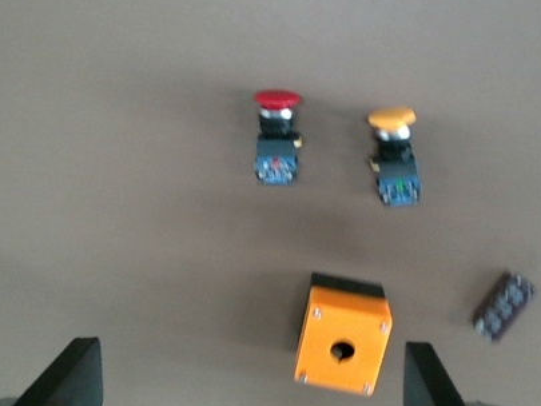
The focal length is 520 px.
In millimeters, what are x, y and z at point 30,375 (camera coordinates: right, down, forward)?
(-257, 184, 576)

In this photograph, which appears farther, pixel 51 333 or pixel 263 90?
pixel 51 333

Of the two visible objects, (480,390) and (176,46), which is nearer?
(176,46)

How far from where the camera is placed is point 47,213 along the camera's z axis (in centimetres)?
50.9

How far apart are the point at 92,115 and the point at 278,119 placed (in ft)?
0.569

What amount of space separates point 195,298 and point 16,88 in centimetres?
25.9

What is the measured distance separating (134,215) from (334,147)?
0.201 m

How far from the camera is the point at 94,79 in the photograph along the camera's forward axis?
460 mm

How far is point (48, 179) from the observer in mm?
496

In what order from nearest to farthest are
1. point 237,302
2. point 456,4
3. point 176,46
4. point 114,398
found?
point 456,4 → point 176,46 → point 237,302 → point 114,398

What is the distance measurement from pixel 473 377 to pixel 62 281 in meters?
0.429

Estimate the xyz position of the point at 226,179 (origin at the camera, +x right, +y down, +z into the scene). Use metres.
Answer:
(-0.040, -0.022, 0.481)

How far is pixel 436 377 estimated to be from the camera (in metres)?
0.124

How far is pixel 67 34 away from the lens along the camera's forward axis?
0.449 metres

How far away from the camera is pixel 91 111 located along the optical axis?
1.543 ft

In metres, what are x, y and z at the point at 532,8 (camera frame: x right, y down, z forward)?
(0.217, -0.161, 0.408)

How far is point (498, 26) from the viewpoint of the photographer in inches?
16.33

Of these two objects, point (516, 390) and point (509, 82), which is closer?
point (509, 82)

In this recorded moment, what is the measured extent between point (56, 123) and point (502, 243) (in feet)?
1.409

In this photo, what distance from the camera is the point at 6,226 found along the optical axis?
517mm

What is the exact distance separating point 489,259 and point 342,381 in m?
0.178

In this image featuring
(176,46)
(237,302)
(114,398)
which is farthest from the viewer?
(114,398)

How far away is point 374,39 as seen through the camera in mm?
428
